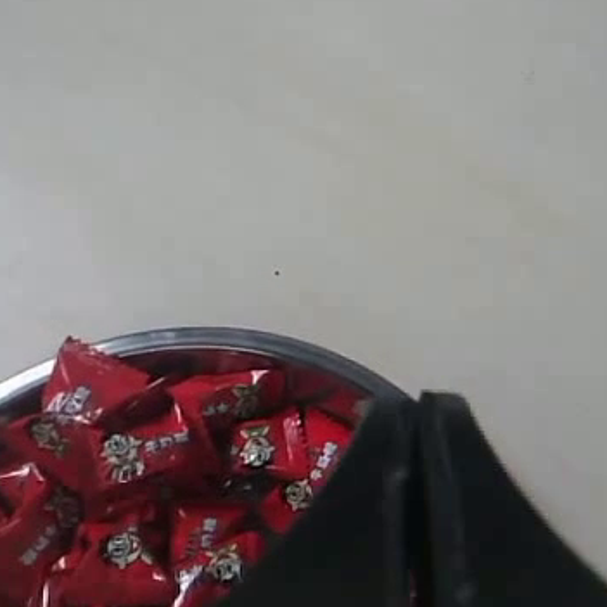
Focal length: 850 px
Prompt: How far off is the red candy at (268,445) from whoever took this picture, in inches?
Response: 12.0 inches.

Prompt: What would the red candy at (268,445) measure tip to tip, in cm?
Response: 2.7 centimeters.

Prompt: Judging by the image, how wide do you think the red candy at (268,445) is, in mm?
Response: 19 millimeters.

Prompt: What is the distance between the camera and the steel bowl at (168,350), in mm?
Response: 304 millimeters.

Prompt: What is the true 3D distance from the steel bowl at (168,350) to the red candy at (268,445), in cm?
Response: 4.9 centimeters.

